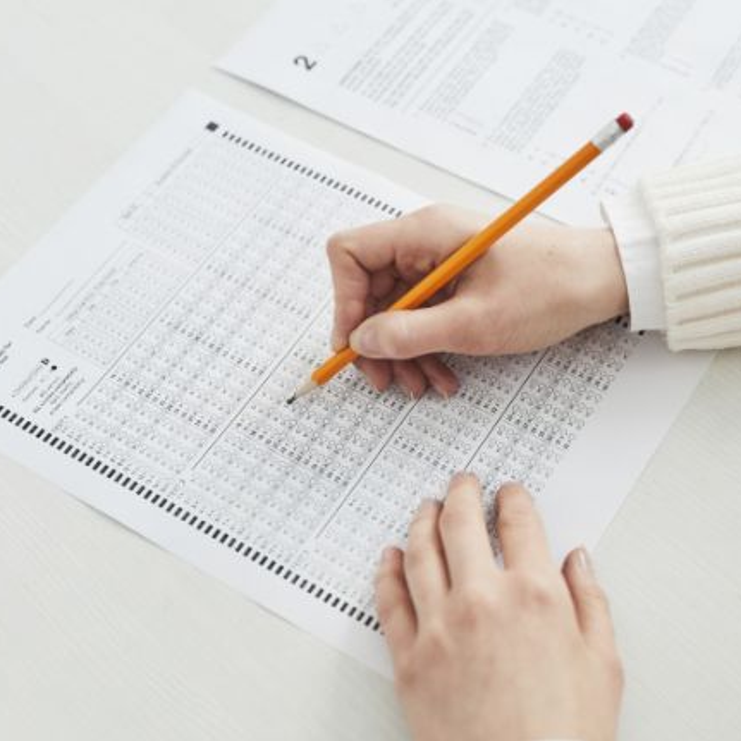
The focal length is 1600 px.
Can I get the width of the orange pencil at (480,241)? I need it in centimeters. 0.7 cm
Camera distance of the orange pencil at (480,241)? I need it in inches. 25.0 in
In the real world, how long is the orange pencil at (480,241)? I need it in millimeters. 175 mm
